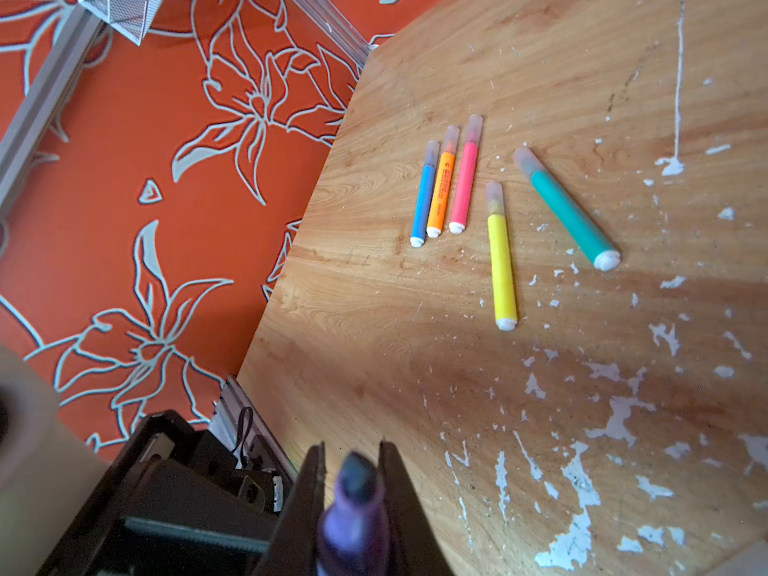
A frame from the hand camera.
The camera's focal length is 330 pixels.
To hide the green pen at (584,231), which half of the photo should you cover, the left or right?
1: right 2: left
1

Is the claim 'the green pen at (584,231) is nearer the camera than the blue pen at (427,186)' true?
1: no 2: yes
2

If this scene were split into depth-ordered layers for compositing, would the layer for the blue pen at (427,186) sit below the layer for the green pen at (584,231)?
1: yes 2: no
1

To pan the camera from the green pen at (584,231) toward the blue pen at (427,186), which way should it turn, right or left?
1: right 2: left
2

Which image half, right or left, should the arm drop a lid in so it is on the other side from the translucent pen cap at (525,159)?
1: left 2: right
1

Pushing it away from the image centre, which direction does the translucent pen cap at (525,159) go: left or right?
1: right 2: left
1

